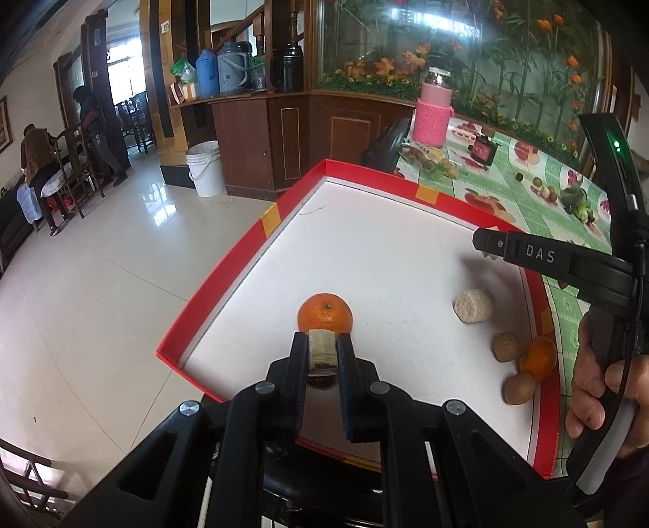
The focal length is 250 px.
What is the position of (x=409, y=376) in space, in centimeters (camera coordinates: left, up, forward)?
(-5.4, -6.4, 14.2)

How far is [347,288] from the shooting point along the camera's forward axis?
0.183 meters

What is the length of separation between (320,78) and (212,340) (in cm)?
151.9

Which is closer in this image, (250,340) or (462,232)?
(250,340)

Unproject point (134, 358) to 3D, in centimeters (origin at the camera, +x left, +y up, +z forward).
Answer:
(84.5, -37.6, 84.7)

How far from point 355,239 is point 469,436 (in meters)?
0.187

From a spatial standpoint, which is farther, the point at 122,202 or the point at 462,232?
the point at 122,202

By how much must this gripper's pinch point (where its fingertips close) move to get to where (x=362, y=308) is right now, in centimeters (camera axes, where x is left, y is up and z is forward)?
(-2.8, 1.1, 4.2)

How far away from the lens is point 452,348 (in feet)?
0.507

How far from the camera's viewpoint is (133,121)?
239.4 cm

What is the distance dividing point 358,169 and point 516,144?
58.9 centimetres

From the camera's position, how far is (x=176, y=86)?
1134mm

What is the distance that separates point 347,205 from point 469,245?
0.449 feet

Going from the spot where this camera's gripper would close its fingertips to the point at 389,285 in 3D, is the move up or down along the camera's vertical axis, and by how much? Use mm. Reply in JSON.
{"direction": "up", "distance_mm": 26}

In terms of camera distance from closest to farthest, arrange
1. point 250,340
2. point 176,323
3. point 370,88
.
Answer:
1. point 176,323
2. point 250,340
3. point 370,88

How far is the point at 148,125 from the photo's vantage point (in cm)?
255.5

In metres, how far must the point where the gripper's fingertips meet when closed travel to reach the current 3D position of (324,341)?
0.016

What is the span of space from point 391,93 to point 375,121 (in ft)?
0.652

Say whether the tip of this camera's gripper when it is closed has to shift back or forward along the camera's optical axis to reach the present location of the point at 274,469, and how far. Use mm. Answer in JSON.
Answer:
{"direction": "back", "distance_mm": 25}

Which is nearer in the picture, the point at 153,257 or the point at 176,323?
the point at 176,323

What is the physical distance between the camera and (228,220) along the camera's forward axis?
1.482 meters

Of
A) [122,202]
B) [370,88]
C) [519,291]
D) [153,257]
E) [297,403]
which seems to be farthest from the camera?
[122,202]

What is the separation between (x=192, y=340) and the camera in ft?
0.452

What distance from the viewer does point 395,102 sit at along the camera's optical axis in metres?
1.026

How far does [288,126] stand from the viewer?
4.144ft

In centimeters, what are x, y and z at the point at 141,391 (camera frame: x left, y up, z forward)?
(75.4, -48.7, 75.5)

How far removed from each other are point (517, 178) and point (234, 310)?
0.614 meters
